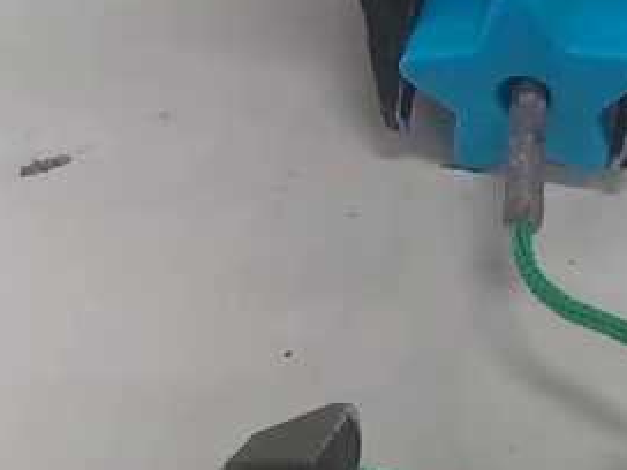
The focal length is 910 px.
straight-line distance the surface at [598, 217] to the surface at [586, 427] - 3.4 centimeters
measured distance the surface at [116, 282] to the surface at [591, 180] - 6.9 centimeters
which nearer the surface at [116, 282] or the surface at [586, 427] - the surface at [586, 427]
sensor-to-surface at [174, 167] distance - 13.9 centimeters
the surface at [591, 180] z distance from camera - 13.1 centimeters
